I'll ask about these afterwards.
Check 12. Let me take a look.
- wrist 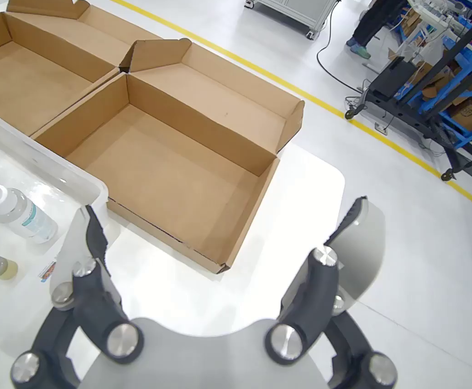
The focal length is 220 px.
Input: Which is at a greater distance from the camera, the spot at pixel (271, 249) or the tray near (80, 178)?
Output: the spot at pixel (271, 249)
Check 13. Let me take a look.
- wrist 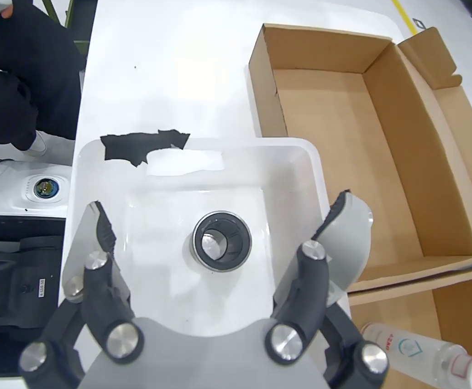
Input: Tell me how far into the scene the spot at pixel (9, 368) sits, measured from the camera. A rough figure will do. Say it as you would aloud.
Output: thirteen inches
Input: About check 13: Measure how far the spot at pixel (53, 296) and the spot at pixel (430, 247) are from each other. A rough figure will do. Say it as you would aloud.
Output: twenty-eight inches
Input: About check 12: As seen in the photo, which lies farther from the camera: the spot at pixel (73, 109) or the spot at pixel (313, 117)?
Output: the spot at pixel (313, 117)
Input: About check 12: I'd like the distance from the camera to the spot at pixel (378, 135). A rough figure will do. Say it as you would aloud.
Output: sixty-nine inches
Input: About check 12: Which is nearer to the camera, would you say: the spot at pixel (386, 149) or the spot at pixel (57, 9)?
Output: the spot at pixel (57, 9)
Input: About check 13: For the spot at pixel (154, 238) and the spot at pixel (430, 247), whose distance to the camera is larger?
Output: the spot at pixel (430, 247)
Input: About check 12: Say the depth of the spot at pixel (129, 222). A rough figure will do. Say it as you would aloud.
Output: thirteen inches
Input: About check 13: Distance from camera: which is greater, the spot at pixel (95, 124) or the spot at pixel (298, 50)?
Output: the spot at pixel (298, 50)
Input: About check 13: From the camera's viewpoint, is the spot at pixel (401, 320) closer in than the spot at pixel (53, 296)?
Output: yep
